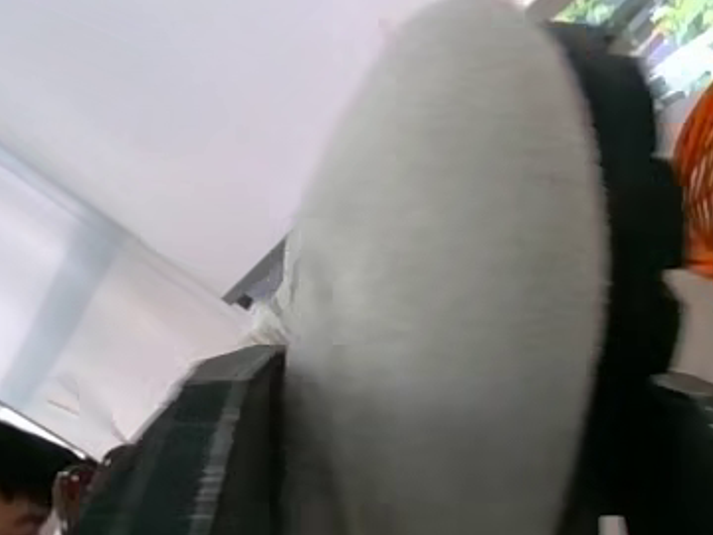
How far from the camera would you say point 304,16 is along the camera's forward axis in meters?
1.051

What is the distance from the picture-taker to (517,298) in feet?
0.257

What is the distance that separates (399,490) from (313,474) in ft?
0.040

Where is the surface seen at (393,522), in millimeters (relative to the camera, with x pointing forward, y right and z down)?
(86, 4, 29)

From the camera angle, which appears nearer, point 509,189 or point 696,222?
point 509,189

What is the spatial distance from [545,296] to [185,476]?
0.127 feet

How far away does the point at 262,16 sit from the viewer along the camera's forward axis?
3.538 feet

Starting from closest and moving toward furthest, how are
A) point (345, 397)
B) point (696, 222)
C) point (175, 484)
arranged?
point (175, 484) < point (345, 397) < point (696, 222)

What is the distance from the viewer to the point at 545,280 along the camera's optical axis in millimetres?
78

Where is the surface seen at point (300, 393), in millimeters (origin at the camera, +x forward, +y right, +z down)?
(94, -7, 15)

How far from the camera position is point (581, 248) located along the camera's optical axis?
78 millimetres

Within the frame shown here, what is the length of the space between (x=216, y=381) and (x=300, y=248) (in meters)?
0.019

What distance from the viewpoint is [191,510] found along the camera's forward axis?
6.6 cm

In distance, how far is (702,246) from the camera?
39.8 centimetres

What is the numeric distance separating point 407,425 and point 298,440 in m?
0.017

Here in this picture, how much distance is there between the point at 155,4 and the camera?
44.62 inches

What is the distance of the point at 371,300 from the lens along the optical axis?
0.086 metres

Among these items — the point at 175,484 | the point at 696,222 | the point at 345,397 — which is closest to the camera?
the point at 175,484

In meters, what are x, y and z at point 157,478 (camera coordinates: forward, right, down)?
(0.069, -0.018, 0.019)

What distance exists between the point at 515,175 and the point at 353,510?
0.042 meters

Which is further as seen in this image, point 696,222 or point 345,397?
point 696,222

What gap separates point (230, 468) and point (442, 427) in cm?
2.3

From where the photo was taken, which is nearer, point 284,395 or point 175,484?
point 175,484
